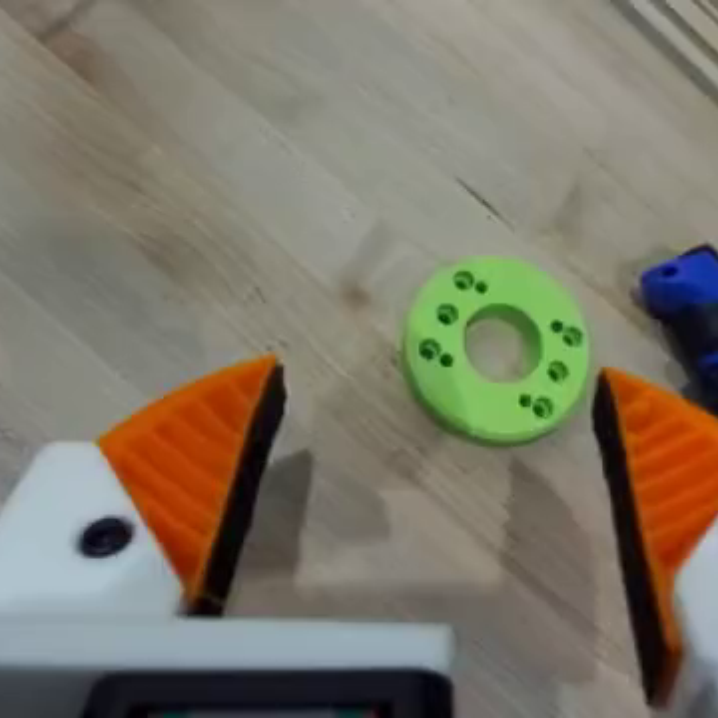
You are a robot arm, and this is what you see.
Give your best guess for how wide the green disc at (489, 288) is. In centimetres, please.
roughly 8.6 cm

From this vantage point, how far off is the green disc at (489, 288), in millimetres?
roughly 340 mm

